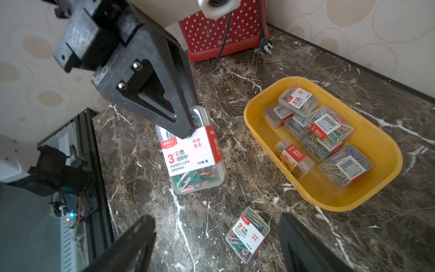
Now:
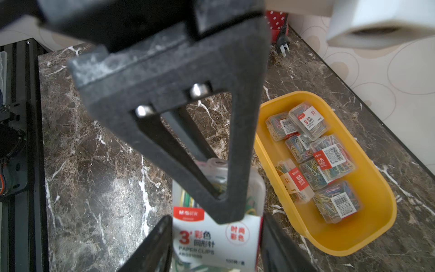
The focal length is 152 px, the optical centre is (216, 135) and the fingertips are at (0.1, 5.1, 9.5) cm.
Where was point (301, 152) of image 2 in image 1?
[300, 130]
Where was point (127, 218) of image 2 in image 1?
[164, 218]
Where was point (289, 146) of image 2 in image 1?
[287, 128]
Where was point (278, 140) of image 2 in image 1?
[277, 126]
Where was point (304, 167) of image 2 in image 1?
[305, 143]
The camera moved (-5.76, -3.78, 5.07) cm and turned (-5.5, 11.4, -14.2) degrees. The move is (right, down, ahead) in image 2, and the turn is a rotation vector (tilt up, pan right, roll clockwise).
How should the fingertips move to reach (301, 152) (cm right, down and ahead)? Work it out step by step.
In image 1: (300, 130)
Lens distortion: small
Without the rotation = (300, 130) rotated by (5.5, -11.4, 14.2) degrees = (265, 132)
Disparity in x = 265 - 301 = -36 px
Pixels from centre = 265 - 216 = 49 px
Depth = (focal length * move right - pixels from centre * move ahead) / disparity = (152 * (-5.76) - 49 * 5.07) / (-36) = (-875.52 - 248.43) / (-36) = -1123.95 / (-36) = 31.2 cm
Right of the camera: about 17.5 cm
Down from the camera: about 3.2 cm
Offset = (right, down, depth) - fingertips = (17.5, 3.2, 31.2) - (0.1, 5.1, 9.5) = (17.4, -1.9, 21.7) cm
Between the fingers? no
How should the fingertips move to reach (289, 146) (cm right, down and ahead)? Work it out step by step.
In image 1: (287, 128)
Lens distortion: small
Without the rotation = (287, 128) rotated by (5.5, -11.4, 14.2) degrees = (255, 127)
Disparity in x = 255 - 289 = -34 px
Pixels from centre = 255 - 216 = 39 px
Depth = (focal length * move right - pixels from centre * move ahead) / disparity = (152 * (-5.76) - 39 * 5.07) / (-34) = (-875.52 - 197.73) / (-34) = -1073.25 / (-34) = 31.6 cm
Right of the camera: about 15.0 cm
Down from the camera: about 2.1 cm
Offset = (right, down, depth) - fingertips = (15.0, 2.1, 31.6) - (0.1, 5.1, 9.5) = (14.9, -3.0, 22.1) cm
Between the fingers? no
